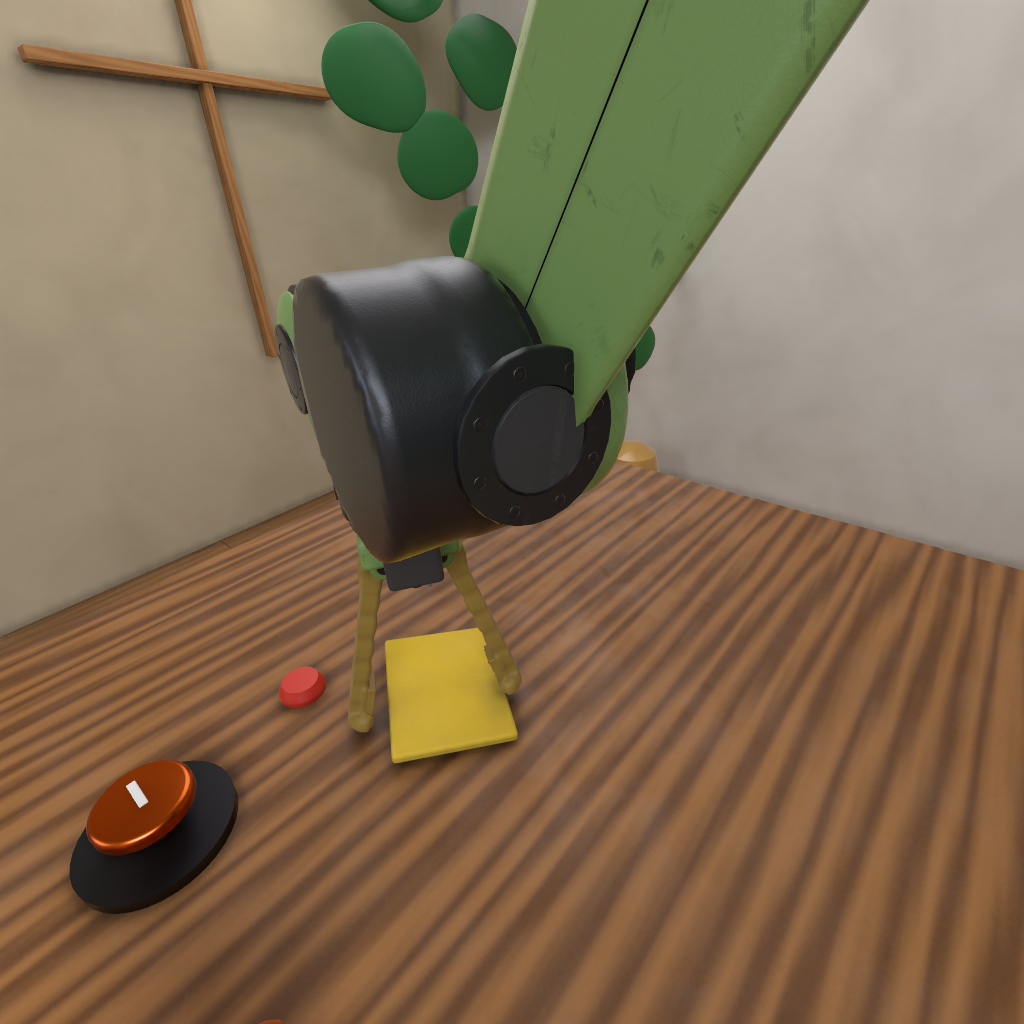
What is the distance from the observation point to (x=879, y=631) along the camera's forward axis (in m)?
0.472

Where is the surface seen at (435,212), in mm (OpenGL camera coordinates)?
(-356, 1392, -2476)

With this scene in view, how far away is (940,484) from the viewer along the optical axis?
6.034 ft

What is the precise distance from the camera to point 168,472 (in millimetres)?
1914

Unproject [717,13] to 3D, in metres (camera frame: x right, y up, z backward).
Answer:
(0.037, 0.089, -0.095)

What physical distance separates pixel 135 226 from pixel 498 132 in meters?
2.027

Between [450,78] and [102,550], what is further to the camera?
[450,78]

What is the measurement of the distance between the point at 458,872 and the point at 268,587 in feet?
1.174

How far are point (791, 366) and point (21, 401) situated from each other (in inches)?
99.15

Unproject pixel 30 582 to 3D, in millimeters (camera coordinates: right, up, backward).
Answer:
(-1532, -224, -1695)

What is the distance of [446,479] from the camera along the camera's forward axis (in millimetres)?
156

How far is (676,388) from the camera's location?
2.306 metres

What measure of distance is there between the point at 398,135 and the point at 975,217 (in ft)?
6.768

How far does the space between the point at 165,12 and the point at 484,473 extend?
7.340ft

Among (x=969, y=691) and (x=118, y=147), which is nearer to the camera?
(x=969, y=691)

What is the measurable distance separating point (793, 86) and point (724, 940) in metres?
0.357

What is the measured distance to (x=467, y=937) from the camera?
28.4 centimetres

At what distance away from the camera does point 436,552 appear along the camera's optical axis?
294 millimetres

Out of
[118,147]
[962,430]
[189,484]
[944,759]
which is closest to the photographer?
[944,759]

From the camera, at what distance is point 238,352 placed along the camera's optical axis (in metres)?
1.980

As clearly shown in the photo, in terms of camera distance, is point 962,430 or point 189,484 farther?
point 189,484

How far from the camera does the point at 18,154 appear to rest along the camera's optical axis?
1.406 metres

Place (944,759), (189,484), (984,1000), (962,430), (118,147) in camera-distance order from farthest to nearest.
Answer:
(189,484) > (962,430) > (118,147) > (944,759) > (984,1000)
